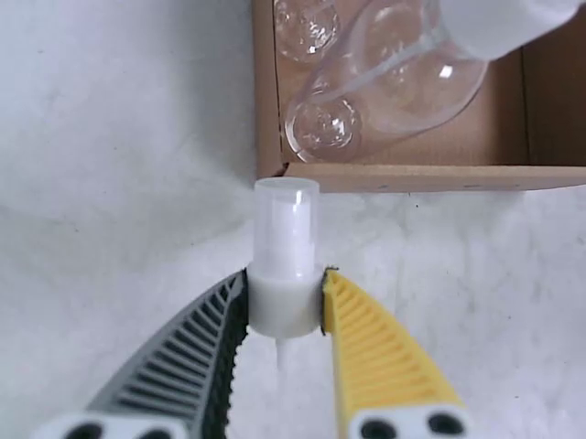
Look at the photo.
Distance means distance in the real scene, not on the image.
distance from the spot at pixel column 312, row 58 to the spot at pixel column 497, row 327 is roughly 174 mm
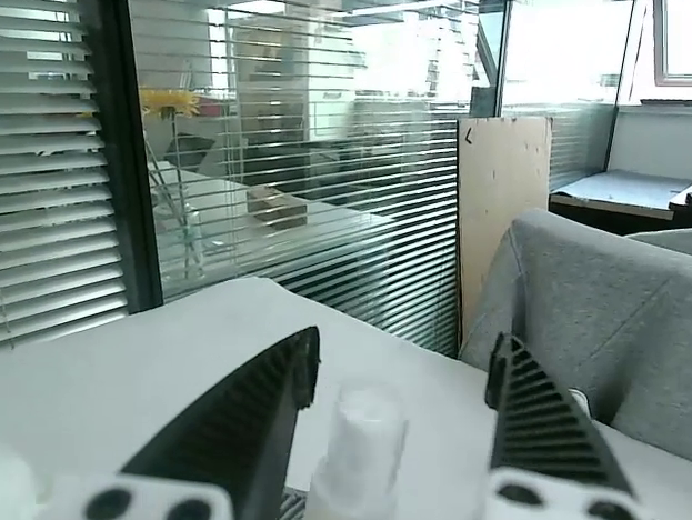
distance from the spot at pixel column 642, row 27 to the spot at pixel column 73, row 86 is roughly 1677 mm
